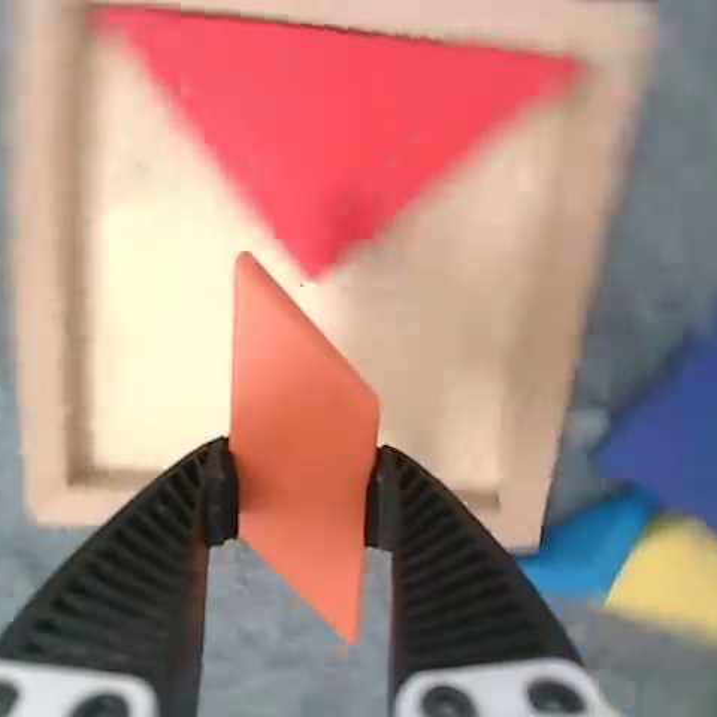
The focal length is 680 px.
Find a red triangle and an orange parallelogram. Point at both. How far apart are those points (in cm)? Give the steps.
Red triangle: at (332, 142), depth ≈ 14.3 cm
Orange parallelogram: at (302, 396), depth ≈ 11.9 cm
Difference across the image ≈ 5.2 cm
Depth difference = 14.3 - 11.9 = 2.4 cm
Total distance = √(difference across the image² + depth difference²) = √(5.2² + 2.4²) = 5.7 cm
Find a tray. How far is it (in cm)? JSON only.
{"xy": [41, 299], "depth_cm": 15.5}
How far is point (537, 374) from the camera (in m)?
0.154
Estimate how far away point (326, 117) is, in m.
0.142
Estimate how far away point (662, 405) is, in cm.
15.0
